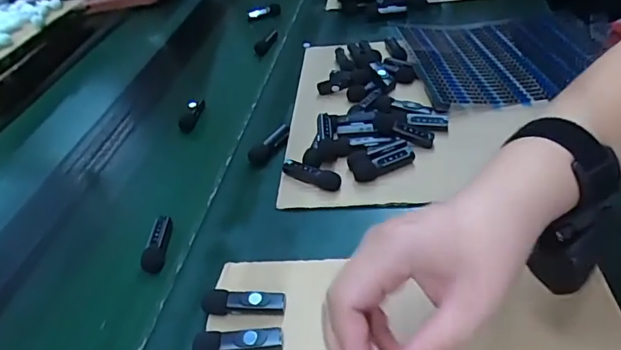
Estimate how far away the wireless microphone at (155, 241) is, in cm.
45.2
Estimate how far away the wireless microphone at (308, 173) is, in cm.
48.2
